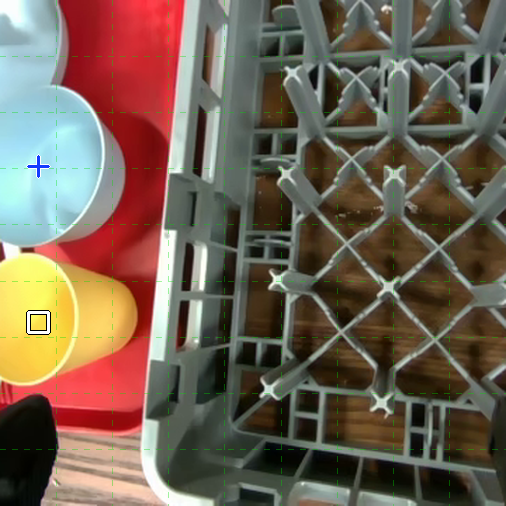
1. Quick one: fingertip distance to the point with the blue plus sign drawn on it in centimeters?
35.9
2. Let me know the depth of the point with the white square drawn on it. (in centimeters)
31.1
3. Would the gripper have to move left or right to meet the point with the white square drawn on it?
left
